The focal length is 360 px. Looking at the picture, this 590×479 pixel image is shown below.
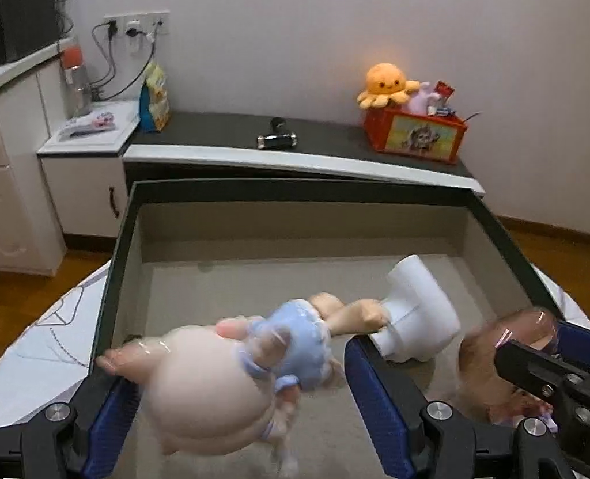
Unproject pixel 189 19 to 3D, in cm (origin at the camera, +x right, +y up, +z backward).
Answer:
(-33.1, 75.9, -100.7)

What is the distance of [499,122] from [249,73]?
108.1 centimetres

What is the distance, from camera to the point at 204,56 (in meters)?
1.104

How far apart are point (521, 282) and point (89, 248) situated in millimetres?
1317

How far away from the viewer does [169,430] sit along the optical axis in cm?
7.6

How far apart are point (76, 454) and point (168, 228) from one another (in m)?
0.206

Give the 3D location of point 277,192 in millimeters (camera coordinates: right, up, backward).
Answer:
(-12, 34, -255)

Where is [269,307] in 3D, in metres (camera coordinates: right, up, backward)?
(-0.017, -0.045, -0.233)

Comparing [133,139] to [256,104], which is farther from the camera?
[256,104]

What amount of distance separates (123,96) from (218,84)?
0.370 metres

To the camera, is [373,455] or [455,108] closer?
[373,455]

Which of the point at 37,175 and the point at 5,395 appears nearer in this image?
the point at 5,395

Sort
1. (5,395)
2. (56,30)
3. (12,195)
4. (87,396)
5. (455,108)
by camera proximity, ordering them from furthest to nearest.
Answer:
(455,108), (56,30), (12,195), (5,395), (87,396)

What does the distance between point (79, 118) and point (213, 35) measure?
0.551m

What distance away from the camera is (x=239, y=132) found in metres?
1.130

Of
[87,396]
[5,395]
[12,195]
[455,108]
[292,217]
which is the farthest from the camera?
[455,108]

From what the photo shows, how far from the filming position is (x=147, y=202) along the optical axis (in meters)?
0.234

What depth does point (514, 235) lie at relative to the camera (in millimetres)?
1679

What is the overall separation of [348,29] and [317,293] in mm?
1143

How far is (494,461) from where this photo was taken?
0.202 ft

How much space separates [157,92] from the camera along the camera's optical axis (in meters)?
1.015

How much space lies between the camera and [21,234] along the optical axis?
904 millimetres

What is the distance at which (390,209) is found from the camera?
0.284 metres
